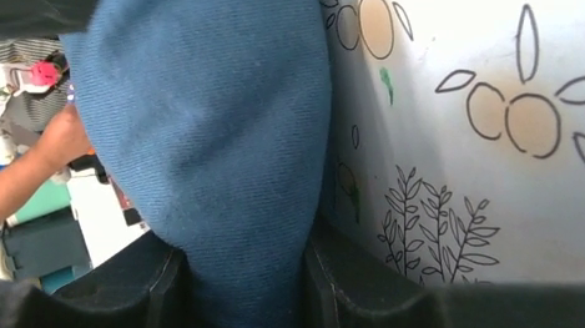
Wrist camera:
The straight-line distance between the gripper tips and the dusky-blue cloth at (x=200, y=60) is 7 centimeters.
